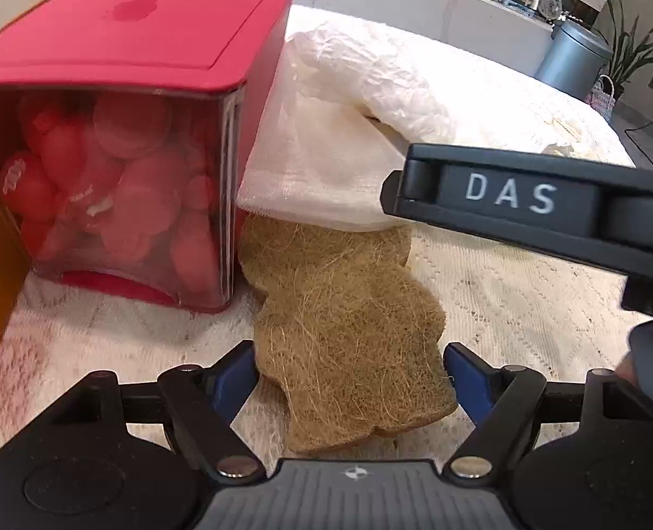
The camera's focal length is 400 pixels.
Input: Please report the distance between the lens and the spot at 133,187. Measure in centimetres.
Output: Around 12.9 centimetres
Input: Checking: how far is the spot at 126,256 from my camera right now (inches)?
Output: Around 6.1 inches
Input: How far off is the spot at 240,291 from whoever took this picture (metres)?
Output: Around 0.189 metres
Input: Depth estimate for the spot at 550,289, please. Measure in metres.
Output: Around 0.230 metres
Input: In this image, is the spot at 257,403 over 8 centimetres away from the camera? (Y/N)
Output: Y
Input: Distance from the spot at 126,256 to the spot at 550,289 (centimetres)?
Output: Around 24.3 centimetres
